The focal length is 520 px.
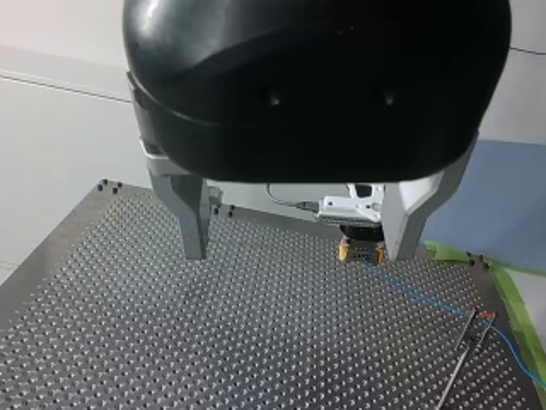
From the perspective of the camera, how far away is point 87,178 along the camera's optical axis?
1.606 m

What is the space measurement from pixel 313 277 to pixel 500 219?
1.804 feet

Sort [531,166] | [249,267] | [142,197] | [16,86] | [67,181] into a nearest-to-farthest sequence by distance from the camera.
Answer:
[249,267], [142,197], [531,166], [16,86], [67,181]

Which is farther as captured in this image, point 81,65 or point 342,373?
point 81,65

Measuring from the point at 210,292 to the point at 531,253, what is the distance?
0.733 meters

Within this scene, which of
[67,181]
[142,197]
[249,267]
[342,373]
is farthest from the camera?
[67,181]

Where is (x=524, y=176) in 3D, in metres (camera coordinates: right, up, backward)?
(0.634, 0.070, -1.331)

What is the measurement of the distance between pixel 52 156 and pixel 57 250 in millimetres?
842

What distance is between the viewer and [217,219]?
1.028 metres

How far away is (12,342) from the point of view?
64.9cm

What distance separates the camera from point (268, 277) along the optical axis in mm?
881

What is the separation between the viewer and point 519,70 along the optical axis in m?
1.523

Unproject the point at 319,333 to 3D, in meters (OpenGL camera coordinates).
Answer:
(0.071, -0.194, -0.776)

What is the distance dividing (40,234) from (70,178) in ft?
0.874

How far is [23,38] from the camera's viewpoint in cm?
153.8

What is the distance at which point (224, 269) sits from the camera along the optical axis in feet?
2.890

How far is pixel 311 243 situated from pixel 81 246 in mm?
426

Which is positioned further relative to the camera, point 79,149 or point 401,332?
point 79,149

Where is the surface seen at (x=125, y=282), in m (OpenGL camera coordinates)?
(-0.230, -0.121, -0.800)

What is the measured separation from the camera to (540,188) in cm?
129.5

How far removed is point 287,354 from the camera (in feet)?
2.380

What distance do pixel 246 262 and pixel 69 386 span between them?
38.0 cm

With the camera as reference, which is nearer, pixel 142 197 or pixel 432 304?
pixel 432 304
